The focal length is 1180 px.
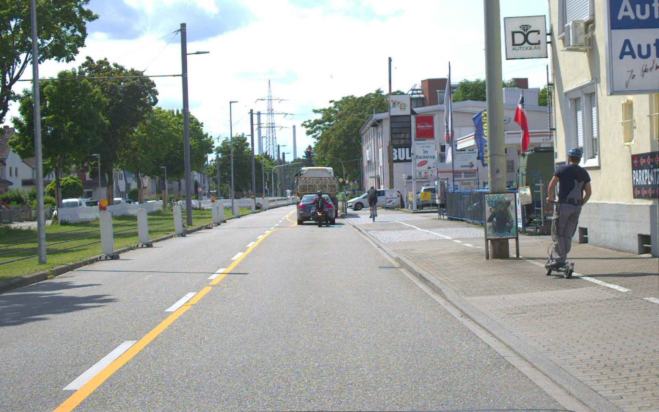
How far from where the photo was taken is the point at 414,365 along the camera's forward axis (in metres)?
10.1

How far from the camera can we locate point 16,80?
180ft

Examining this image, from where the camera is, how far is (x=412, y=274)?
21.6m

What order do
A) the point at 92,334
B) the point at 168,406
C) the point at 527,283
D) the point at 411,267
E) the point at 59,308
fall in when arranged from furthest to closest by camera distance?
the point at 411,267
the point at 527,283
the point at 59,308
the point at 92,334
the point at 168,406

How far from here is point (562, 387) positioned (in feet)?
29.4

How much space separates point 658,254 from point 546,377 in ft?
40.6

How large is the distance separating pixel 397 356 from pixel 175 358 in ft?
6.55

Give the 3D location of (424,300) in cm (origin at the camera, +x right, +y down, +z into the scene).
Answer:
(134, 137, 1631)

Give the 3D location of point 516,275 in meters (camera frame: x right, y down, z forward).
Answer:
(3.02, 1.17, 18.83)

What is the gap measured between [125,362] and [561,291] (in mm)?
7688

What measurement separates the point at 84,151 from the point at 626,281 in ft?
204

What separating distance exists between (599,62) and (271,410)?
18.3 metres

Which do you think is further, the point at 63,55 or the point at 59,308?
the point at 63,55

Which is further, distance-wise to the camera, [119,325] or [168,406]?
[119,325]

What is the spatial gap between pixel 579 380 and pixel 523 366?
101 cm

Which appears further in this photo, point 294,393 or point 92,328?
point 92,328

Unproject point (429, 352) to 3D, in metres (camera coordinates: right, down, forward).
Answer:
(0.94, 1.39, 10.86)

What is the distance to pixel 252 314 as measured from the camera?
14.5 metres

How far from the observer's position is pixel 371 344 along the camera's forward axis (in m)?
11.4

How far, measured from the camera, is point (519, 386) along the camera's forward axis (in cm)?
893

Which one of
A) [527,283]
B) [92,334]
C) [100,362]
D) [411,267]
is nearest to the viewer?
[100,362]

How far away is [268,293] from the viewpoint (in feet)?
57.2

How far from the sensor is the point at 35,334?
42.3ft
